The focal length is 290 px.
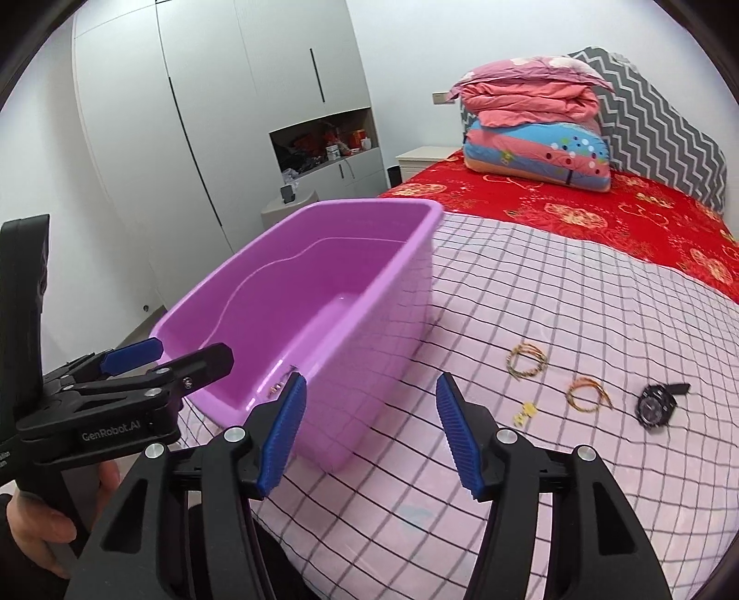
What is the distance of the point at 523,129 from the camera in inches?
31.15

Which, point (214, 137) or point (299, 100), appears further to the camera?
point (299, 100)

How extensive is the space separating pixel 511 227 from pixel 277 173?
4.918ft

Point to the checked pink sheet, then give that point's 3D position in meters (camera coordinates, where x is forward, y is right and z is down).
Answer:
(571, 429), at (0.271, 0.251, 0.143)

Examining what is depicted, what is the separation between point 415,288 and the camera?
341mm

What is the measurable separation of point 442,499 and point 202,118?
1.799 m

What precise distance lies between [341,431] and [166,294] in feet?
5.052

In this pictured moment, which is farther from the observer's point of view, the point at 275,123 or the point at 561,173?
the point at 275,123

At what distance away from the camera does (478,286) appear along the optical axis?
497 mm

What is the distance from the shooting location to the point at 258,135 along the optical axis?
1.371 m

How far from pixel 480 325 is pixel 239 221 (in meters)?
1.553

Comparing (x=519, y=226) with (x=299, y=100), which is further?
(x=299, y=100)

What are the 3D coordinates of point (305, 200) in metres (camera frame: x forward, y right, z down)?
(1.346, -0.338, -0.586)

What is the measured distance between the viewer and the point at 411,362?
402mm

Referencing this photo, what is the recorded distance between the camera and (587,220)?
648mm

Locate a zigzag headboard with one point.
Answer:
(660, 134)

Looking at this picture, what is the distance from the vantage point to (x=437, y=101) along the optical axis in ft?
5.270

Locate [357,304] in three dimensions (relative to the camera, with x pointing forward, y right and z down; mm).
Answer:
(222, -11, -8)

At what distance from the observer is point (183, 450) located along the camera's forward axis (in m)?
0.068
